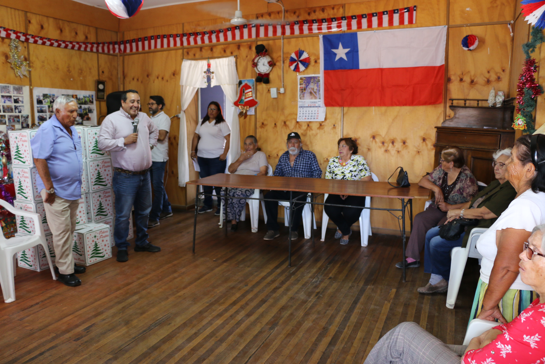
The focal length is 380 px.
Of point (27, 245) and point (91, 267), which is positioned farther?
point (91, 267)

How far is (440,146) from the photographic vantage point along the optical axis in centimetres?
412

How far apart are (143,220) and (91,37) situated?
3311mm

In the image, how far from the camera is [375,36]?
14.6 ft

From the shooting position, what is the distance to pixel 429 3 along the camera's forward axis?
4.21 m

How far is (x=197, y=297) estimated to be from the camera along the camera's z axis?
303 cm

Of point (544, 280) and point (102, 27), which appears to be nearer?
point (544, 280)

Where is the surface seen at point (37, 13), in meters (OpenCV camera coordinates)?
(-3.05, -2.18, 4.97)

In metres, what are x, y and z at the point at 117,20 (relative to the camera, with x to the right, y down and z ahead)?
(-2.45, -2.54, 6.04)

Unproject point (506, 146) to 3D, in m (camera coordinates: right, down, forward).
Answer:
(2.18, -0.33, 3.56)

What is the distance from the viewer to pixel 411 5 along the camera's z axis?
168 inches

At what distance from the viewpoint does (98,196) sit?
405 centimetres

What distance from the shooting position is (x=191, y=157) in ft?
18.1

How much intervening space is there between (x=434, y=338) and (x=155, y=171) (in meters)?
4.47

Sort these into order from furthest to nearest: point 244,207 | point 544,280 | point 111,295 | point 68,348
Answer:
point 244,207 > point 111,295 > point 68,348 > point 544,280

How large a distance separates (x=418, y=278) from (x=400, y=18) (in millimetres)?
2852

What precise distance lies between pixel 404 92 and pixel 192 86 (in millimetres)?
2875

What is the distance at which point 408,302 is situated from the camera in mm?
2930

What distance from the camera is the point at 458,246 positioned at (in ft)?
9.66

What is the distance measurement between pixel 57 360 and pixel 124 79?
4843 mm

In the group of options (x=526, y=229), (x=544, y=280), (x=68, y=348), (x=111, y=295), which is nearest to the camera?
(x=544, y=280)

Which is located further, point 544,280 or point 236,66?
point 236,66

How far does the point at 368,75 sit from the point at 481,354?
3749mm
